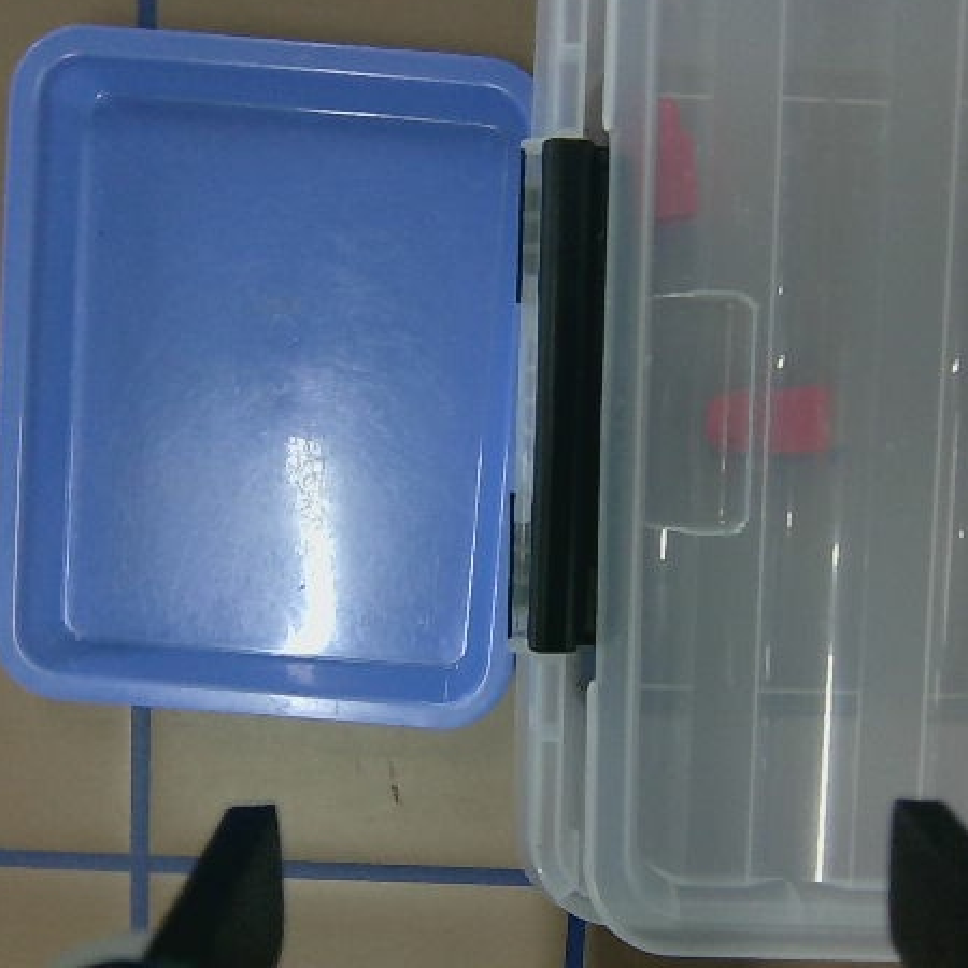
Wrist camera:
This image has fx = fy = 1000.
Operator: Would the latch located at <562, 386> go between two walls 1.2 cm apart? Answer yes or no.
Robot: No.
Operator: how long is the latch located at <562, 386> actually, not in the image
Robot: Roughly 17.7 cm.
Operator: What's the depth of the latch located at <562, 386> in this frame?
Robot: Roughly 34.0 cm.
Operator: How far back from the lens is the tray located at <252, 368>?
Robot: Roughly 51.3 cm.
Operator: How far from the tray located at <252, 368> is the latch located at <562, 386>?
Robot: Roughly 23.1 cm.
